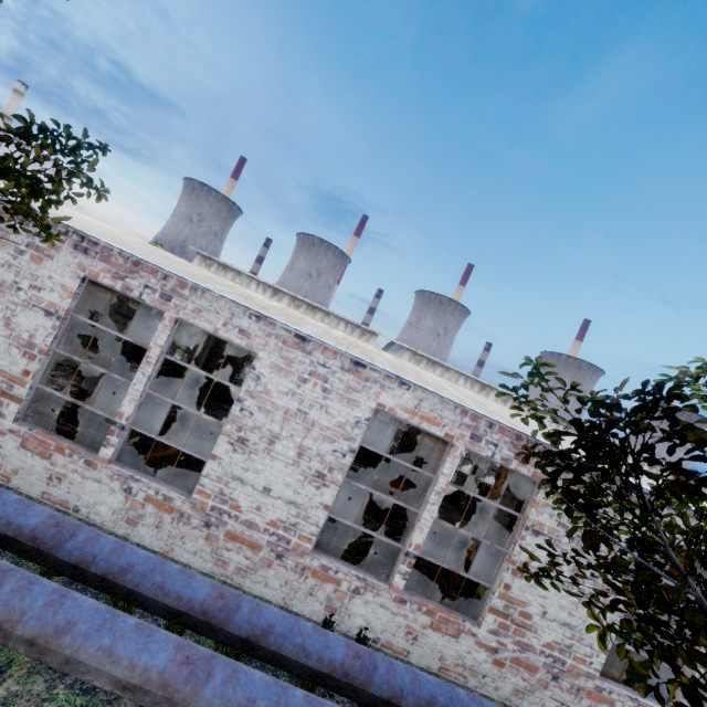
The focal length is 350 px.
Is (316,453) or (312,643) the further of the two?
(316,453)

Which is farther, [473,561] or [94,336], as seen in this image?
[94,336]

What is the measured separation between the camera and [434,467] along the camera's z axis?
16.1 metres

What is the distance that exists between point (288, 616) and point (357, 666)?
1098mm

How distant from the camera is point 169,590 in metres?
4.62

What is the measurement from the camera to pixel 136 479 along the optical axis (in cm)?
685

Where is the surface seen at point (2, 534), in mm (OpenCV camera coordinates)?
(-4473, 2303, 4508)

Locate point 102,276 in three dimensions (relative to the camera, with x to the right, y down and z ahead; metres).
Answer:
(-4.90, -1.50, 6.89)

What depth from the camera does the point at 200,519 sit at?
6.88m

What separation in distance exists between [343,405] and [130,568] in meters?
4.01

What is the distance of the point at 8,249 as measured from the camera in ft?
22.4

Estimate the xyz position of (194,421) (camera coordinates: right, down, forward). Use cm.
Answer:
(-642, 275, 1431)

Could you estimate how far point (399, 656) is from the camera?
695cm

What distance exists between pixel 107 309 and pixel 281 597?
17324 mm

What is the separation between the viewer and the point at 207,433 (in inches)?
536

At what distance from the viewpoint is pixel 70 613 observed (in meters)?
3.69

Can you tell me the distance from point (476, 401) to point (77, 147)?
9290 millimetres

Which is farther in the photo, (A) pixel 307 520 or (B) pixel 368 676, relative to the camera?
(A) pixel 307 520

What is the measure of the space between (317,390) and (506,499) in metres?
6.90

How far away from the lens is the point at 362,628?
694 centimetres

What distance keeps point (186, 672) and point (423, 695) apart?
315 cm

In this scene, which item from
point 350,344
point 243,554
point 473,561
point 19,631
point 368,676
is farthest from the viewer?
point 473,561

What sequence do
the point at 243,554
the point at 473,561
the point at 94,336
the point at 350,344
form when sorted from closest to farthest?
1. the point at 243,554
2. the point at 350,344
3. the point at 473,561
4. the point at 94,336
